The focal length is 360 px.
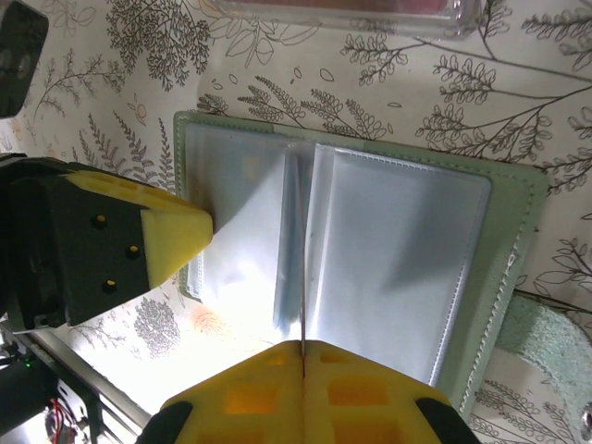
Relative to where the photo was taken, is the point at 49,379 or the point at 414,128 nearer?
the point at 414,128

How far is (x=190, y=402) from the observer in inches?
2.46

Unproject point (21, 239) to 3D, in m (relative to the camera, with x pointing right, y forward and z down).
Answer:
(-0.105, 0.135, 0.007)

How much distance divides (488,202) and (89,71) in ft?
0.771

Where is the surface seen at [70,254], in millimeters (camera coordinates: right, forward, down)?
(-87, 137, 13)

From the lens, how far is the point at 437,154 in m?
0.120

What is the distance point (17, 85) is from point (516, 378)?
21.8cm

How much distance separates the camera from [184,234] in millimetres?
160

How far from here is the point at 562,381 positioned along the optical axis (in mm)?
118

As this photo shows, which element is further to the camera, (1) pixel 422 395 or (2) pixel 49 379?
(2) pixel 49 379

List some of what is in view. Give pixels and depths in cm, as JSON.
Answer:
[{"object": "holder", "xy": [406, 250], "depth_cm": 12.8}]

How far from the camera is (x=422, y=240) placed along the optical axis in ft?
0.405

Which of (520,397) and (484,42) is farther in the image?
(520,397)

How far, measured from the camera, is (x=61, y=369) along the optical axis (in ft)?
1.226

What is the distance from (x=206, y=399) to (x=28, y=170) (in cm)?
13.6

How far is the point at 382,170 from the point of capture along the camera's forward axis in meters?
0.126

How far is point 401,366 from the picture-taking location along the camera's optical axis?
0.464ft

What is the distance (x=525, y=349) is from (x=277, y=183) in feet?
0.354
